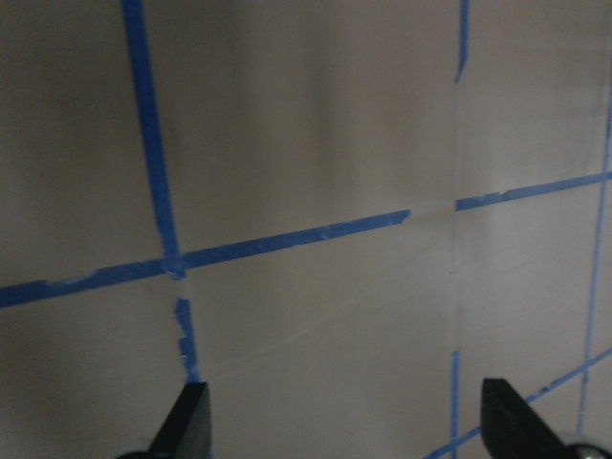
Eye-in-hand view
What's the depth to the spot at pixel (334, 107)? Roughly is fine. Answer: The distance from the camera to the spot at pixel (334, 107) comes out to 29 centimeters.
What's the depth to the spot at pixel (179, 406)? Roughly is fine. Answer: The distance from the camera to the spot at pixel (179, 406) comes out to 13 centimeters.
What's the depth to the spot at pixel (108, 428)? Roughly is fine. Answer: The distance from the camera to the spot at pixel (108, 428) comes out to 25 centimeters.
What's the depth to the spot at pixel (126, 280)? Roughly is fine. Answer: The distance from the camera to the spot at pixel (126, 280) comes out to 24 centimeters.
